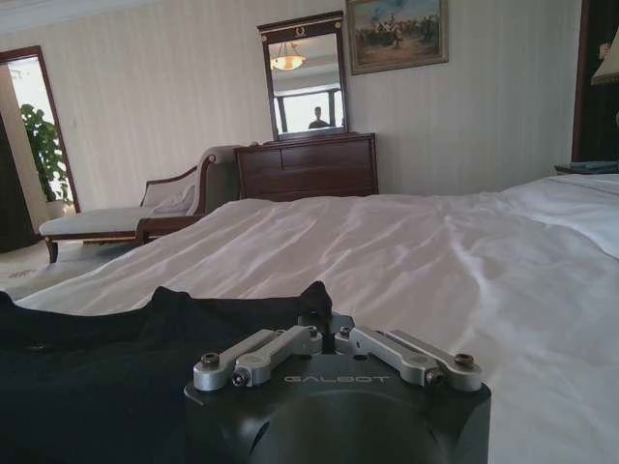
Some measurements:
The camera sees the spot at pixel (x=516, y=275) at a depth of 60.9cm.
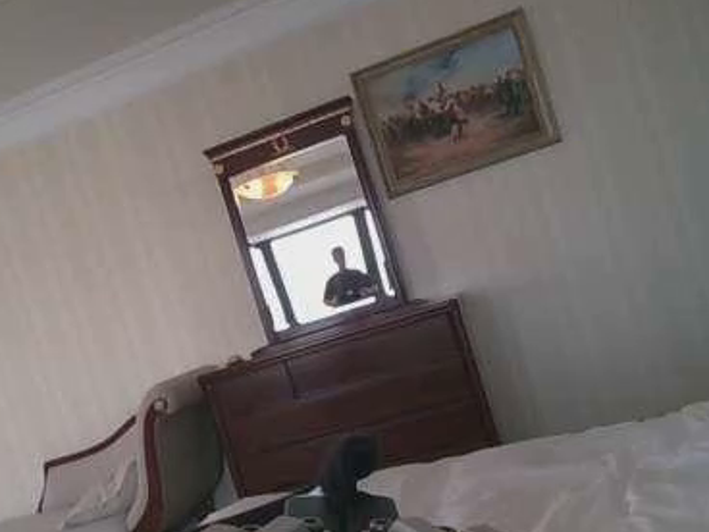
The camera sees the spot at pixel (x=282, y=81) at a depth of 363.6cm.
